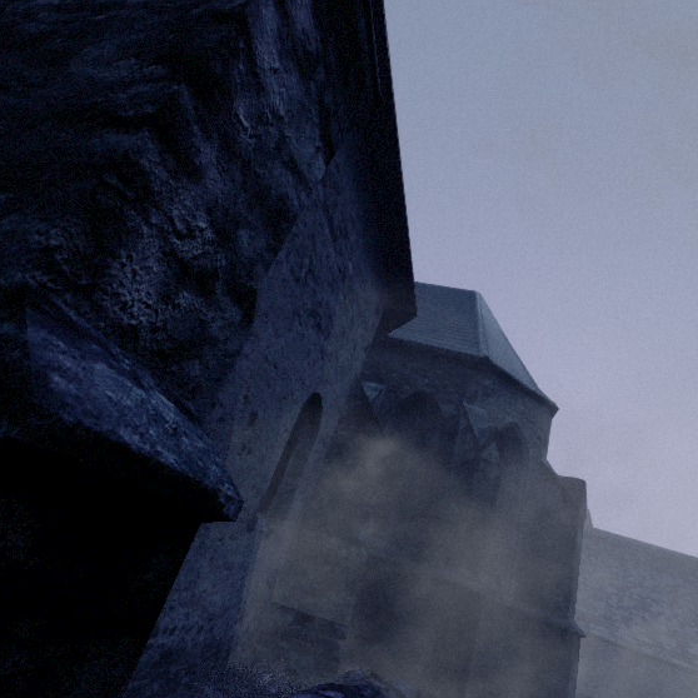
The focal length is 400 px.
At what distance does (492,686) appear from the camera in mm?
7497

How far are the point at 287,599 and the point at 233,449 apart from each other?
3371 mm

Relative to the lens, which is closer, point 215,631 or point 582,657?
point 215,631

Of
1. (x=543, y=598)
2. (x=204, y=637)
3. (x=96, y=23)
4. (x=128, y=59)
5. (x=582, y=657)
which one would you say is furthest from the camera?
(x=582, y=657)

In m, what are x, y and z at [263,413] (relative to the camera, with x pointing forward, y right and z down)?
(4.76, -1.01, 0.78)

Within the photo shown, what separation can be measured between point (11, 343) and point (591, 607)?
2558cm

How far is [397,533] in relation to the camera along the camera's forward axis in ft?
28.9

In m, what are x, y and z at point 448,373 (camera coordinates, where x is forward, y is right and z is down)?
(10.43, 2.62, 0.67)

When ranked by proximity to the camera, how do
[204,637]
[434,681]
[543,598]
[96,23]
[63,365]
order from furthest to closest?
[543,598] > [434,681] > [204,637] > [96,23] > [63,365]

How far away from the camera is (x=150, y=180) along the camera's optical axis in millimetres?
982

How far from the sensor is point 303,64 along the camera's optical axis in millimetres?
1452

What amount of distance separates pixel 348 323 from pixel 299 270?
2110 millimetres

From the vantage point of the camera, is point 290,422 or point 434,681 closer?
point 290,422

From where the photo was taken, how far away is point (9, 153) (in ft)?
3.32

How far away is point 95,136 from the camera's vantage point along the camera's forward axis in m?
0.97

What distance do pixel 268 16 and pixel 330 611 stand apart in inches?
277

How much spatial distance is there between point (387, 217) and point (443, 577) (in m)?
6.34

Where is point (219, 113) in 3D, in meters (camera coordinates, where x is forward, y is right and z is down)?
(1.14, -0.35, -0.64)

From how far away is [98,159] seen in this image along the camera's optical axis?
36.0 inches

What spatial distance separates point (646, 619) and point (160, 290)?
26.5m

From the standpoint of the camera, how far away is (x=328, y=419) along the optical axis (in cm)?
689

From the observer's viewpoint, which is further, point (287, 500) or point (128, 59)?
point (287, 500)

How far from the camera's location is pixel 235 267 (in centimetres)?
133
